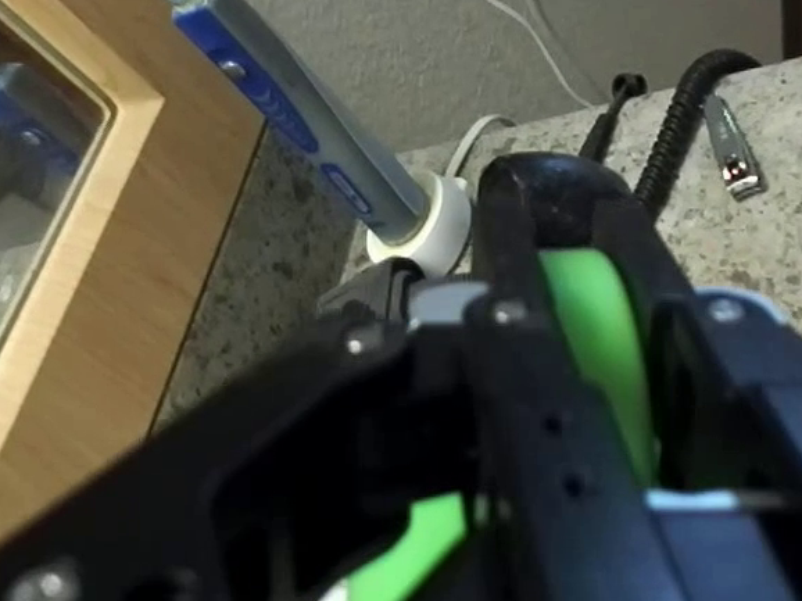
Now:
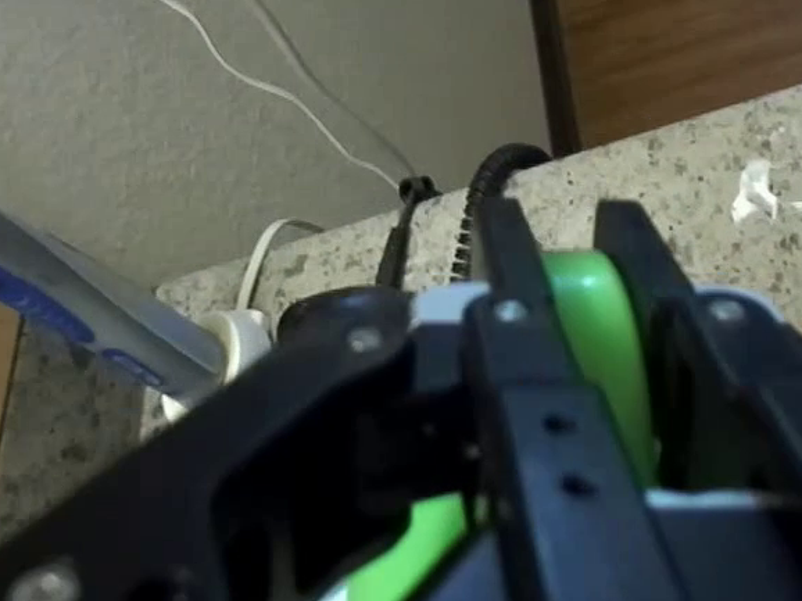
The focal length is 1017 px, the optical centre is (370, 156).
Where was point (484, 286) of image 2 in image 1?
on the gripper
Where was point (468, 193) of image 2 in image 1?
[675, 93]
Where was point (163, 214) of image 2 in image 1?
[388, 107]
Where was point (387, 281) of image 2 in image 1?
[589, 158]
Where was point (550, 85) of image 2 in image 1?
hidden
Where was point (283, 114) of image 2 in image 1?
[512, 57]
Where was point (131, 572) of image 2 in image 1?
on the gripper
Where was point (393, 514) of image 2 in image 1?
on the gripper
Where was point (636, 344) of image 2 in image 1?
on the gripper
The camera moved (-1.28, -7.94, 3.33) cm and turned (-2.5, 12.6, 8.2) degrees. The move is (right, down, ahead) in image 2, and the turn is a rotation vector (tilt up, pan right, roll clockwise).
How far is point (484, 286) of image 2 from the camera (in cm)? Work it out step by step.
Same point in image 1: it moves with the camera, so can't triangulate
Estimated depth ≈ 13.8 cm
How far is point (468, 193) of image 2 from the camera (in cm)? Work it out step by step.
Same point in image 1: (675, 93)
Lens distortion: small
Without the rotation = (675, 93) rotated by (2.5, -12.6, -8.2) degrees = (430, 26)
Disparity in y = 26 - 193 = -167 px
Pixels from centre = 26 - 156 = -130 px
Depth = (focal length · move down - pixels from centre · move ahead) / disparity = (1017 · (-7.94) - (-130) · 3.33) / (-167) = (-8074.98 - (-432.9)) / (-167) = -7642.08 / (-167) = 45.8 cm
